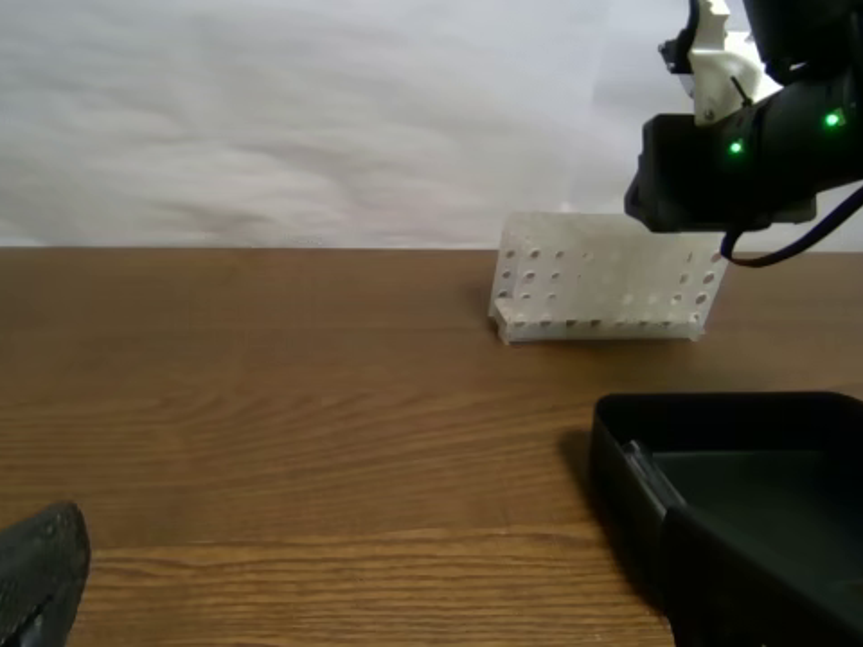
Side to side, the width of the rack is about 10.4 centimetres.
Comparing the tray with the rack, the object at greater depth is the rack.
